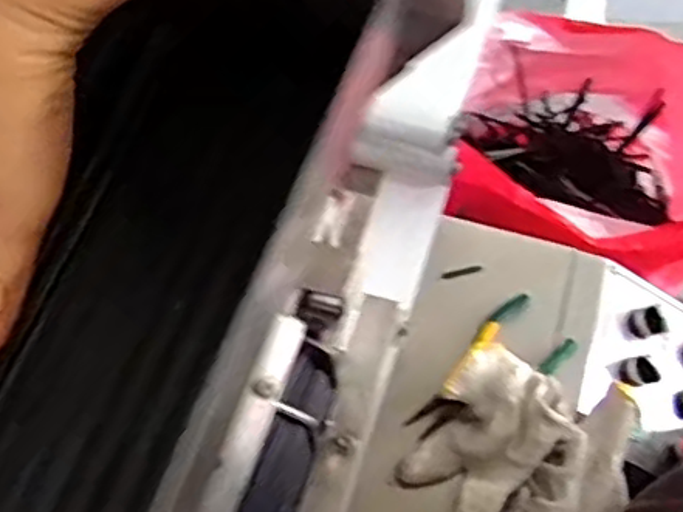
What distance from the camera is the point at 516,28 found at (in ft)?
2.91

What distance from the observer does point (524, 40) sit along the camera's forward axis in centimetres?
90.7

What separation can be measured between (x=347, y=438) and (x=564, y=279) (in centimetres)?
26.9

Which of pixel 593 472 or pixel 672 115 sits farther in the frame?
pixel 672 115

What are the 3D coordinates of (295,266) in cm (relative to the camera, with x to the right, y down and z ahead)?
(-3.3, 0.8, 62.5)

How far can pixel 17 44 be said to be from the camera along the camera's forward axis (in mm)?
240

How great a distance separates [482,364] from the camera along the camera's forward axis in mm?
698

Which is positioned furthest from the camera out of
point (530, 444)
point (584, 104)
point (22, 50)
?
point (584, 104)

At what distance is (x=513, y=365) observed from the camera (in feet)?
2.28

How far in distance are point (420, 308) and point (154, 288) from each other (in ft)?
1.70

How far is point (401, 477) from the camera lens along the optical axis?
69.8cm

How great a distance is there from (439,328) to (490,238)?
9.6 centimetres

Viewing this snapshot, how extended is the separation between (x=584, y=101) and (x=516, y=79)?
0.09 m

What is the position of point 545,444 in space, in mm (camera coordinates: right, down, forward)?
(158, 146, 667)

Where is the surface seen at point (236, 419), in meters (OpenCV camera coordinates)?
(-0.061, 0.095, 0.510)

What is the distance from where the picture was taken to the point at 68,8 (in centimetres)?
24.1

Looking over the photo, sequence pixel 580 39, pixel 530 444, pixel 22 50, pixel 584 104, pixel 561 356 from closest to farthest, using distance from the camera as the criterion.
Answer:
pixel 22 50 → pixel 530 444 → pixel 561 356 → pixel 580 39 → pixel 584 104

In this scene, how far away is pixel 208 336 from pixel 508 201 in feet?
1.82

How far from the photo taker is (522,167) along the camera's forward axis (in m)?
0.94

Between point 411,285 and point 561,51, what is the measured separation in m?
0.35

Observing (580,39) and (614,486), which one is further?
(580,39)

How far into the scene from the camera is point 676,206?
0.93m

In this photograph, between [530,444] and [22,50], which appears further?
[530,444]
